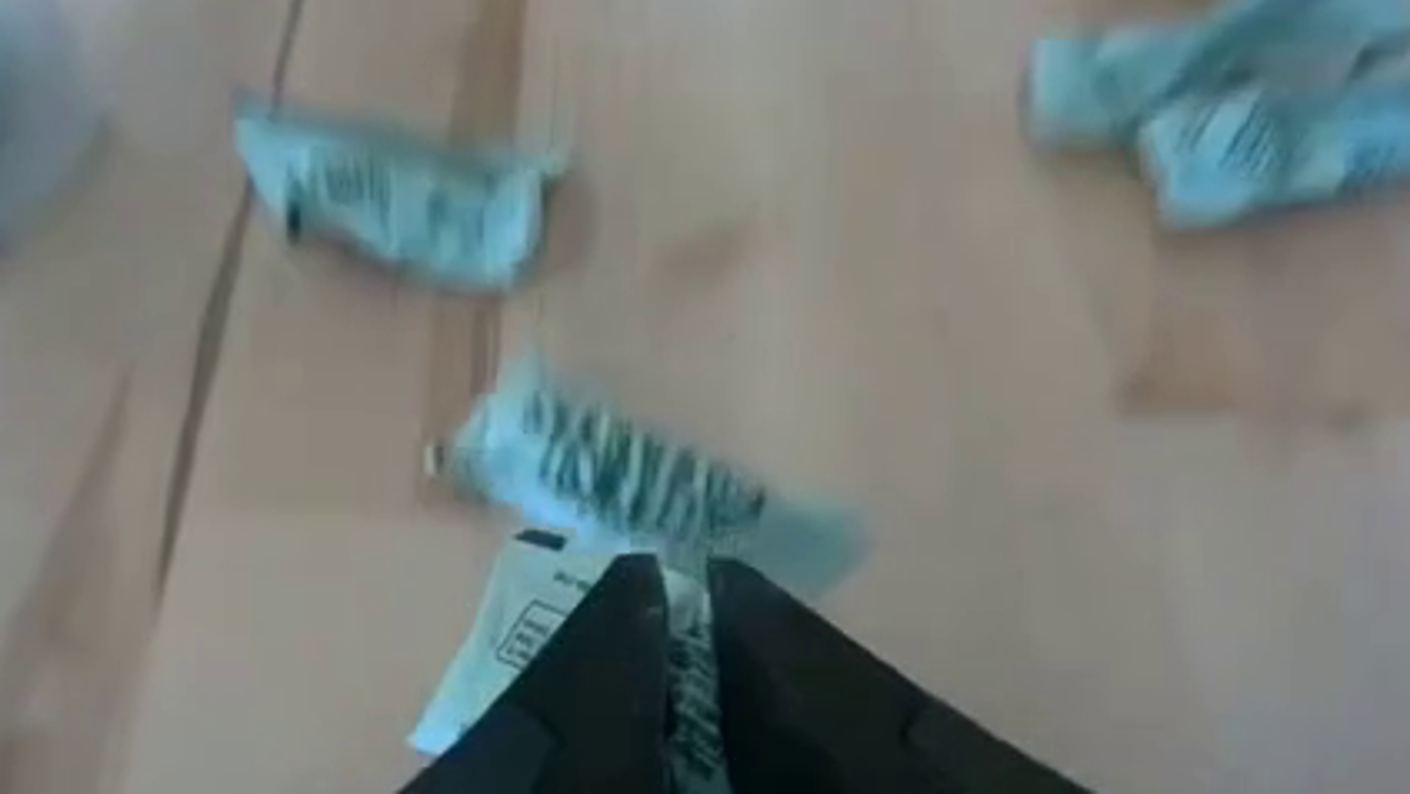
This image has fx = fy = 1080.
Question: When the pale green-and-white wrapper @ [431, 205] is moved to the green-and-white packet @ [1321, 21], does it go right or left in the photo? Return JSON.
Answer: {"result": "right"}

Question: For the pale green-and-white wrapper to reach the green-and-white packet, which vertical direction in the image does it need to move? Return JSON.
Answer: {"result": "up"}

